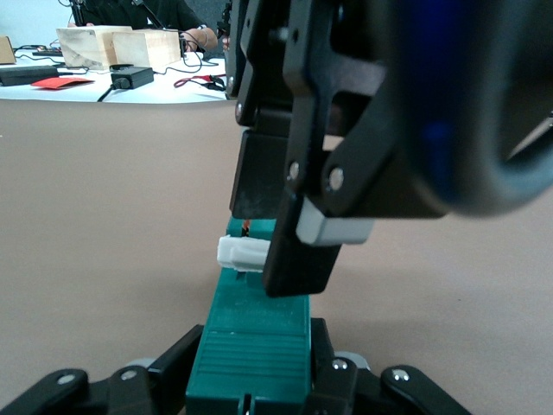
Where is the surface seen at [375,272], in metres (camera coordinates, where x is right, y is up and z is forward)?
(0.059, -0.038, 0.205)

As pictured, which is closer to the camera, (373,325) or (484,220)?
(373,325)

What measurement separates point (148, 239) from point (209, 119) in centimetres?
29.5

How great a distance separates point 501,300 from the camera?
0.187m

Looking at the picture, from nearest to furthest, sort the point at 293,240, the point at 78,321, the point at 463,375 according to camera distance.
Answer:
the point at 293,240 < the point at 463,375 < the point at 78,321

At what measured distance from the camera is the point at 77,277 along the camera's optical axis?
196mm

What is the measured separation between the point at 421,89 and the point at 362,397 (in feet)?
0.305

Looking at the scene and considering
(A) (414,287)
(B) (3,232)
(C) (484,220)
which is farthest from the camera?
(C) (484,220)

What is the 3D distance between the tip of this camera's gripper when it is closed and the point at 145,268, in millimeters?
86

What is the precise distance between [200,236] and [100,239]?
0.068m

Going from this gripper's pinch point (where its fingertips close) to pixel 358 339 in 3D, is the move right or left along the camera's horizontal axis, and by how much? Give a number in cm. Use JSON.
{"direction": "right", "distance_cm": 4.9}

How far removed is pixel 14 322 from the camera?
16.7 cm

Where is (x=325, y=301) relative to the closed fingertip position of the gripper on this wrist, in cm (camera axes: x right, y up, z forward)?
(3.6, 1.3, 2.0)

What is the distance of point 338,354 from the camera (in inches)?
5.87

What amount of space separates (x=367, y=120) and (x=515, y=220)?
0.827 ft

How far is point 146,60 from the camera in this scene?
88.5 cm

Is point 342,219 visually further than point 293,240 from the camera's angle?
No

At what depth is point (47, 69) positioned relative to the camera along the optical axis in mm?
719

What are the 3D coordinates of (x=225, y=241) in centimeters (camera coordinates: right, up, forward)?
(-2.2, -1.2, 13.4)

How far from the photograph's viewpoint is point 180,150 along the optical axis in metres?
0.375

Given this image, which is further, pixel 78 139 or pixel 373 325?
pixel 78 139

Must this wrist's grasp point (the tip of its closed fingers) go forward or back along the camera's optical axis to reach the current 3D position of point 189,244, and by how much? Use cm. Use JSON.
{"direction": "forward", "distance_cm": 6.2}

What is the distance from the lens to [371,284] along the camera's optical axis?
0.645 ft

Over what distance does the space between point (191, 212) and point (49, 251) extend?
0.315 ft

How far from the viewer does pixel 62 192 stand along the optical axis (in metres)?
0.285

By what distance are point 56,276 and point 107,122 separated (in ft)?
1.096

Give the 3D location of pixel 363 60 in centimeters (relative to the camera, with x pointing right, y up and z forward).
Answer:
(2.2, 4.0, 8.8)
